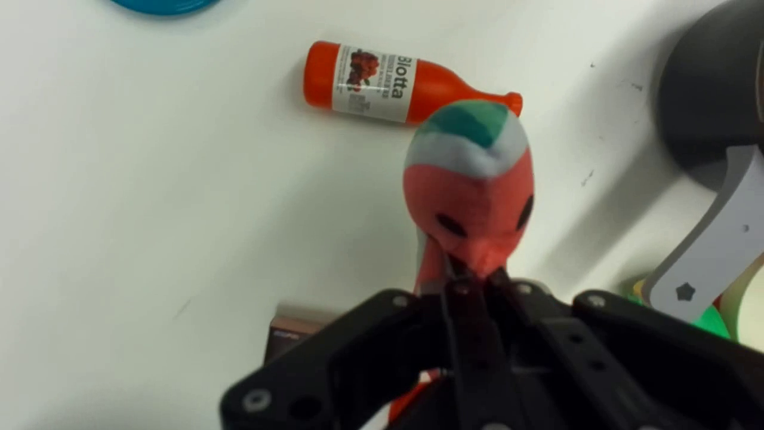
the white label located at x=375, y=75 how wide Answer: Approx. 3.8 cm.
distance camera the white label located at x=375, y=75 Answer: Approx. 21.2 cm.
